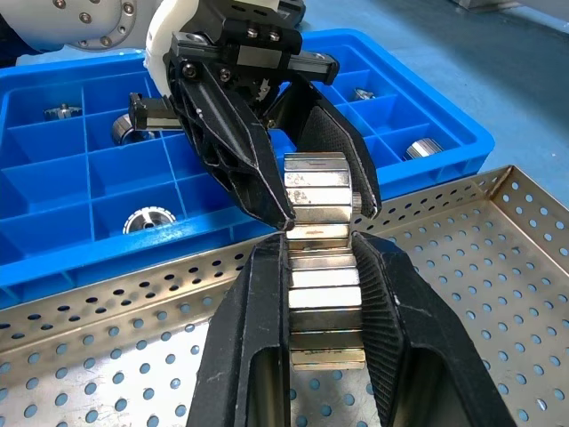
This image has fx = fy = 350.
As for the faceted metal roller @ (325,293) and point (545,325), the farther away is point (545,325).
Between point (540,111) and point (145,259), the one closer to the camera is point (145,259).
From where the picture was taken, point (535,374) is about 20 cm away.
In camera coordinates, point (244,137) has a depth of 11 cm.
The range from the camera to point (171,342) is 20 cm.
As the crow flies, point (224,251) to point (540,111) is 39 cm.
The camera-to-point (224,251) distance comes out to 21 cm.
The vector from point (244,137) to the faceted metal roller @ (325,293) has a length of 6 cm.
